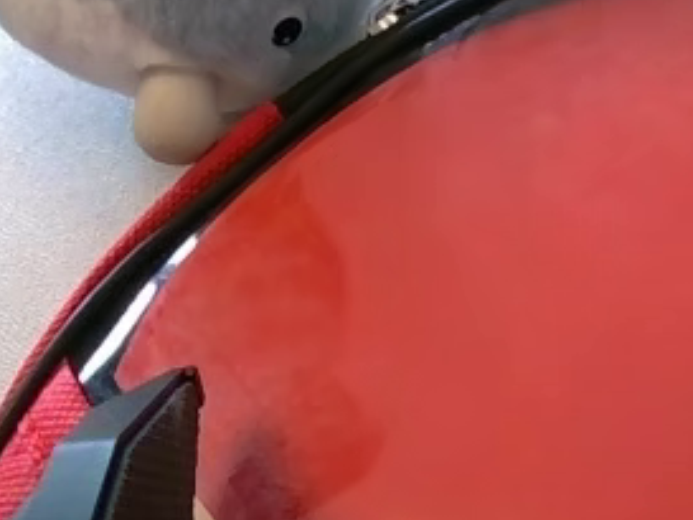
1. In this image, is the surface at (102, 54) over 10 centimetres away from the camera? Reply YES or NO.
YES
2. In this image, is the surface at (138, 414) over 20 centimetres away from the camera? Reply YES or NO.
NO
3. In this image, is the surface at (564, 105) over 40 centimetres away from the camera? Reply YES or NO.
NO
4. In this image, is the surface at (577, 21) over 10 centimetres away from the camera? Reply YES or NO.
YES
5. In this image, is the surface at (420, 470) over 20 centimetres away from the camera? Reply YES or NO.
NO
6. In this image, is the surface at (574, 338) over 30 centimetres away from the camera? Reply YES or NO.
NO
